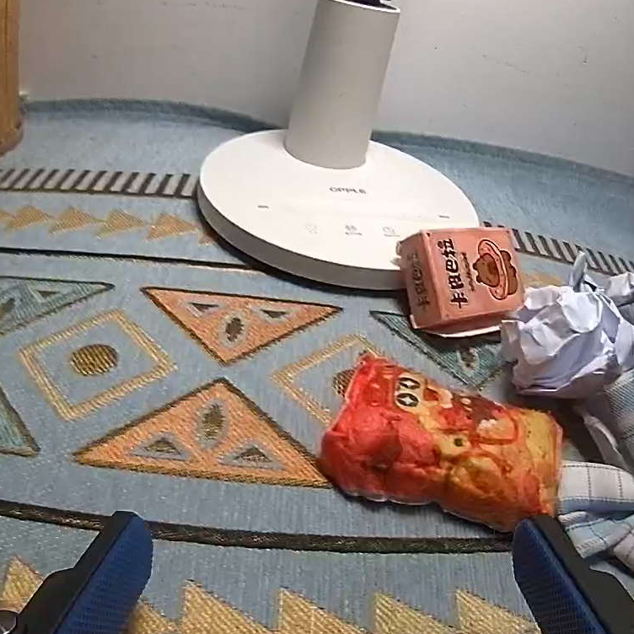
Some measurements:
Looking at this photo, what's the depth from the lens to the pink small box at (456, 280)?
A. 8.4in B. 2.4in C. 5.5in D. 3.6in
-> A
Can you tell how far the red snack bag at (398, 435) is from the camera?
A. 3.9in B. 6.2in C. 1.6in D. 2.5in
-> B
